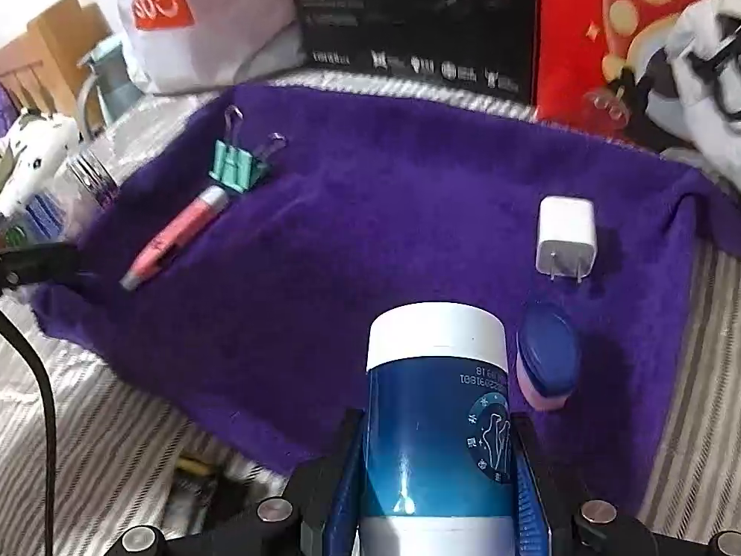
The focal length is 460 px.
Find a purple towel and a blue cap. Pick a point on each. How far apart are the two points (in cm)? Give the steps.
Purple towel: at (388, 204), depth ≈ 25.6 cm
Blue cap: at (549, 349), depth ≈ 16.2 cm
Difference across the image ≈ 10.0 cm
Depth difference = 25.6 − 16.2 = 9.4 cm
Total distance = √(difference across the image² + depth difference²) = √(10.0² + 9.4²) = 13.7 cm
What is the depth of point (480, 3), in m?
0.256
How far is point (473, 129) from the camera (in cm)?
24.9
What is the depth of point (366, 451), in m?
0.098
